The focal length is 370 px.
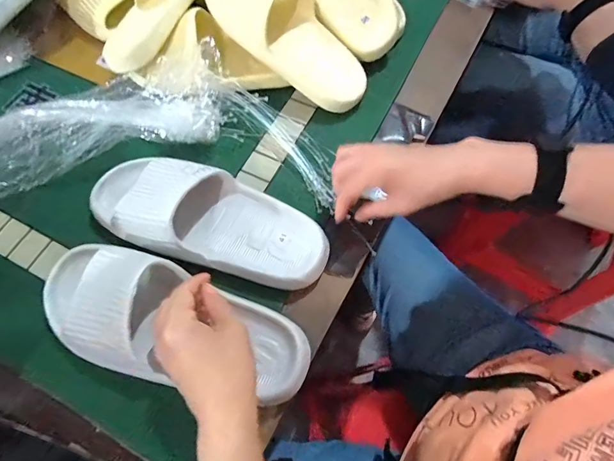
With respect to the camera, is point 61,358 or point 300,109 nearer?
point 61,358

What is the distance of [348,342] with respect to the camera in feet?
3.32

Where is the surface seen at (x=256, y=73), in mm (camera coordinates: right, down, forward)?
(-66, -206, 480)

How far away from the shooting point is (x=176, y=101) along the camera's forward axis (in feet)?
1.44

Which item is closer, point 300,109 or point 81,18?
point 300,109

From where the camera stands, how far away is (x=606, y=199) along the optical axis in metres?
0.30

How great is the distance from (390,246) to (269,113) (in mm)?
291

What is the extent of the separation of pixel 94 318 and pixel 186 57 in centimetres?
32.3

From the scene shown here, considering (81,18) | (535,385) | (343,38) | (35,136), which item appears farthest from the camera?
(81,18)

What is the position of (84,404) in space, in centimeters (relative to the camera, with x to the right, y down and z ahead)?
(-20.1, 15.8, 33.1)

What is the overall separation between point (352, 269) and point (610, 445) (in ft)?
0.77

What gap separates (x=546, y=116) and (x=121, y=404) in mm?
703

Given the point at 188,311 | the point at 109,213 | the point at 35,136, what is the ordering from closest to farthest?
1. the point at 188,311
2. the point at 109,213
3. the point at 35,136

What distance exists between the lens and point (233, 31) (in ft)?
1.49

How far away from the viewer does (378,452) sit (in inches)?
17.82

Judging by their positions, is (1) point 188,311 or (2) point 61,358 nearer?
(1) point 188,311

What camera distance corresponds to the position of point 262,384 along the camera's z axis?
1.057 feet

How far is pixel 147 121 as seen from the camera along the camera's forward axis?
43.8 centimetres

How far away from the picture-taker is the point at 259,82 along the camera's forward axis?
468 millimetres

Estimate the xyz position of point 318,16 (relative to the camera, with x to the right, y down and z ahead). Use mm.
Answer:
(15, -278, 477)

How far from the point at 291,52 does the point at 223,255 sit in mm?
265

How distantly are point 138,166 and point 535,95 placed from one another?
598mm

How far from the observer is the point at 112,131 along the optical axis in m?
0.44
